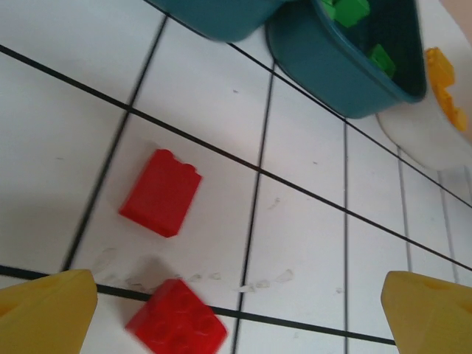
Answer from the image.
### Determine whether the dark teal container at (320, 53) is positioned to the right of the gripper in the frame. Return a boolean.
True

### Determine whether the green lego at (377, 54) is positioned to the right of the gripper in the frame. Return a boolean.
True

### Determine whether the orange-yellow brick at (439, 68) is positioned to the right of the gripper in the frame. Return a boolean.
True

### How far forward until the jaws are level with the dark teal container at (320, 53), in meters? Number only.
0.184

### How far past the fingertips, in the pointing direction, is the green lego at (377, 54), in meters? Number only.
0.251

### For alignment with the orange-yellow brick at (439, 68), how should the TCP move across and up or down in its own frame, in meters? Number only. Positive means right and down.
0.230, -0.039

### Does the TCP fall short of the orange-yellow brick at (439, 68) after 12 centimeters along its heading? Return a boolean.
True

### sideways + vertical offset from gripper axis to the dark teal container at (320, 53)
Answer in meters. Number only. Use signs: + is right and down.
0.066, -0.059

